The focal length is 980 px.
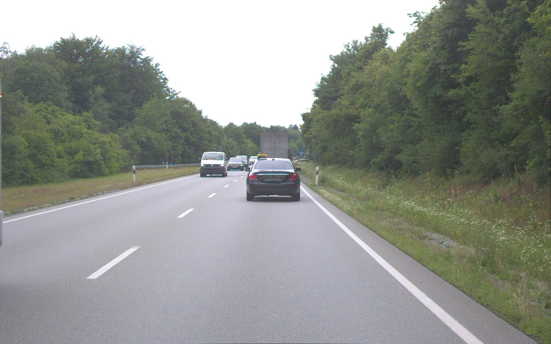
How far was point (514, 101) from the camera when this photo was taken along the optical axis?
30.3 m

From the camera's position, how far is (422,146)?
42.1m

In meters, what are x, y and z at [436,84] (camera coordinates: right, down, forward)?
(6.09, -3.12, 36.71)

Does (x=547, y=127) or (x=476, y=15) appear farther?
(x=476, y=15)

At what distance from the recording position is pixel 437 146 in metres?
37.8

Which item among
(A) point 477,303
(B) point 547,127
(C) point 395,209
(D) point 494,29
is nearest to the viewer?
(A) point 477,303

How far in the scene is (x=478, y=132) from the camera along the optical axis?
1357 inches

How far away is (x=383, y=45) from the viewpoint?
258ft

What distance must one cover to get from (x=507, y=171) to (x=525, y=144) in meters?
5.24

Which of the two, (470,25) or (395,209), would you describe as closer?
(395,209)

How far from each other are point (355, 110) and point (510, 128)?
38.2 meters

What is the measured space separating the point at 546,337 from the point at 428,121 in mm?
35217

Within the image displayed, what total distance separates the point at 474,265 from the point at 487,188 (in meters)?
18.5

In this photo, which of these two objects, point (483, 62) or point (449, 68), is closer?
point (483, 62)

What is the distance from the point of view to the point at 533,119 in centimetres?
2494

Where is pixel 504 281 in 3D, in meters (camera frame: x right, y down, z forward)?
(2.91, 1.41, 12.38)

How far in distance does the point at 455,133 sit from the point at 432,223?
15222 mm

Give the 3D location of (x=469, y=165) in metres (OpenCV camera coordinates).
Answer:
(7.22, -0.11, 36.23)

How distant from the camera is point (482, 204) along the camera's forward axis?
2878cm

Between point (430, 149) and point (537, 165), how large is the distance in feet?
35.0

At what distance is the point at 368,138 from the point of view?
6863 cm

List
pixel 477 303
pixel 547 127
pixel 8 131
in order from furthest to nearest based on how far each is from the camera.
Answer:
pixel 547 127, pixel 8 131, pixel 477 303

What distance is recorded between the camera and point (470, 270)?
1259 centimetres
